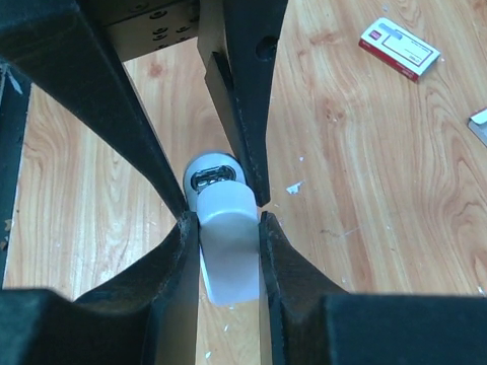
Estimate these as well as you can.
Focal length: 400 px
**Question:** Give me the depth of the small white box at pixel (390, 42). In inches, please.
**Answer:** 14.9

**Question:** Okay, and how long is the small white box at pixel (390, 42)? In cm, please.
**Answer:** 6.9

